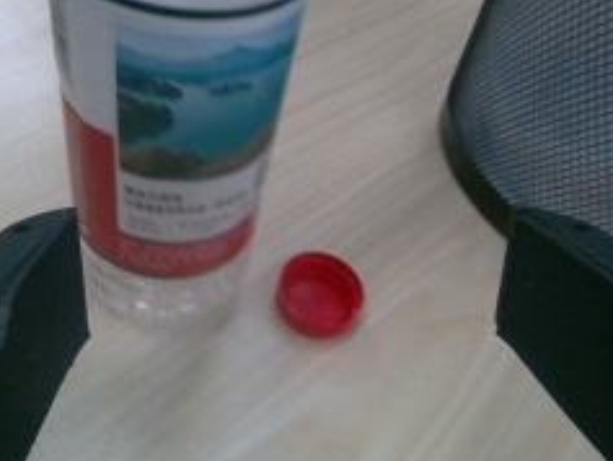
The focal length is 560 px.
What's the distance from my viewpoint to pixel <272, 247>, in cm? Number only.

24

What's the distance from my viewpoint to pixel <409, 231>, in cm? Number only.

26

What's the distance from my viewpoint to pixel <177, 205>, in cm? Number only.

15

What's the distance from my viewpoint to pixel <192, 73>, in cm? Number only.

12

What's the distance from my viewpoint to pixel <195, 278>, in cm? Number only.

18

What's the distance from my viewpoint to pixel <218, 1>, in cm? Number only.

11

